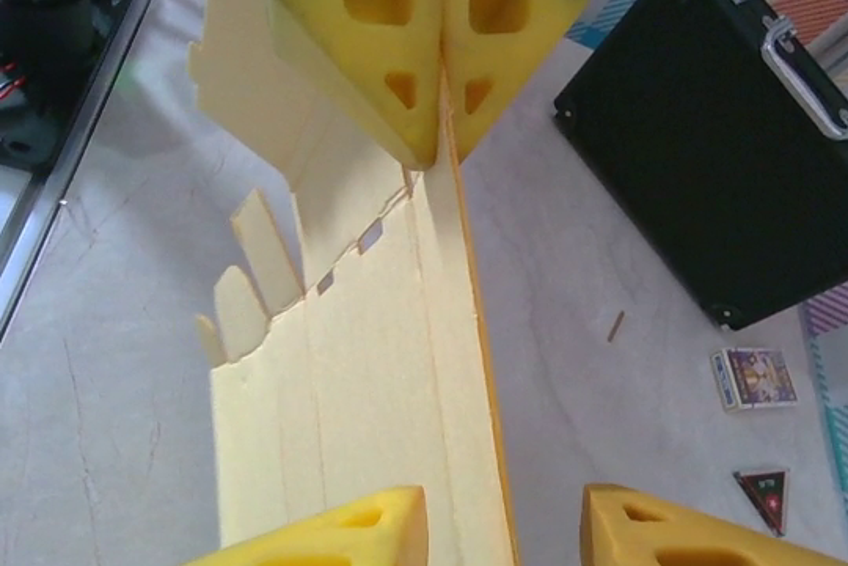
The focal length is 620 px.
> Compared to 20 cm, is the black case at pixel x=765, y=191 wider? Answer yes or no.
yes
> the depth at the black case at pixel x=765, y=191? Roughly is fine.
51 cm.
